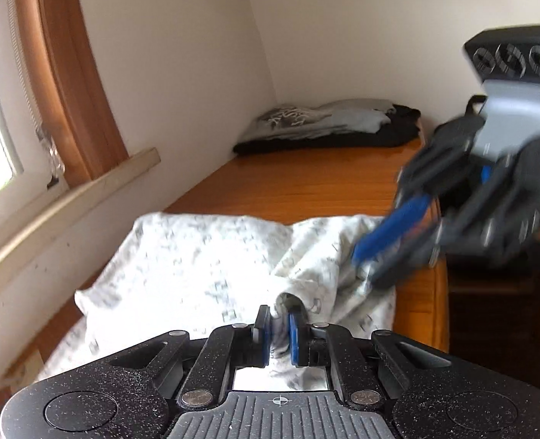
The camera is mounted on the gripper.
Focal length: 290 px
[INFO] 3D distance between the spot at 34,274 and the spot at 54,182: 181 mm
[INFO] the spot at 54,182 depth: 386 mm
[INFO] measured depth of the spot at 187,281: 237 mm
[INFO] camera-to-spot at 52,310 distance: 294 mm
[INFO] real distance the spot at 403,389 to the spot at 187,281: 208 mm
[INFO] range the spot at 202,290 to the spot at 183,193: 351 mm
